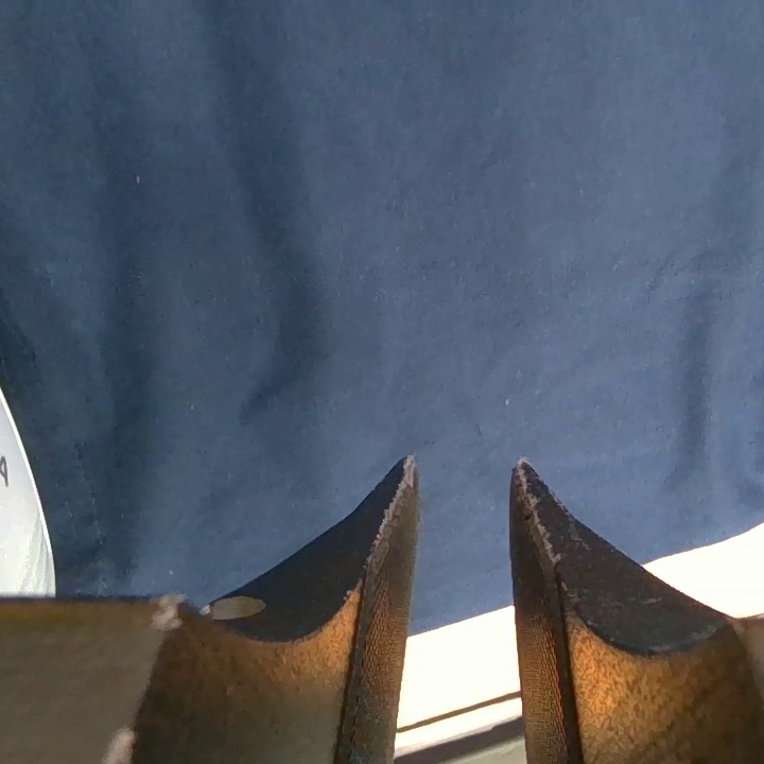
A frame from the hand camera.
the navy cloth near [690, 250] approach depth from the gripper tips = 3 in
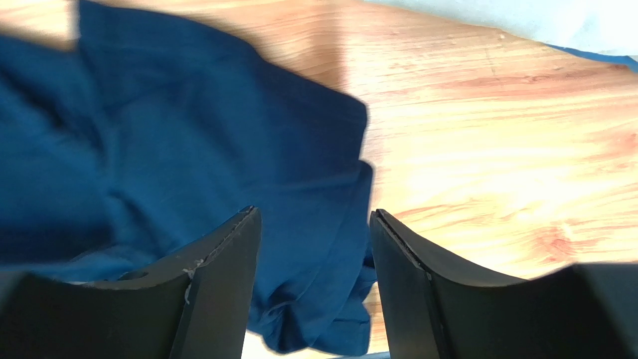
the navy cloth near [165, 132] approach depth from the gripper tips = 3 in
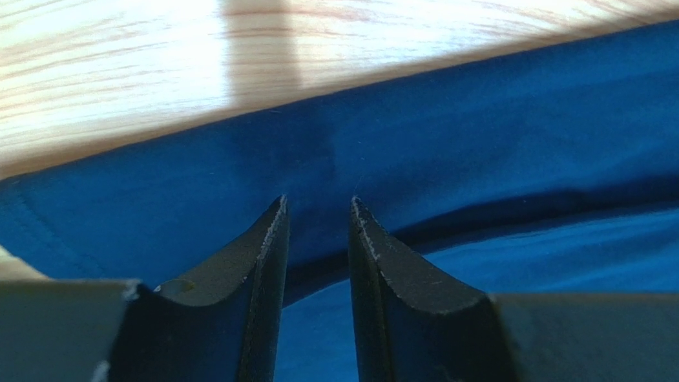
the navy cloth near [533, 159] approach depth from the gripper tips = 1 in
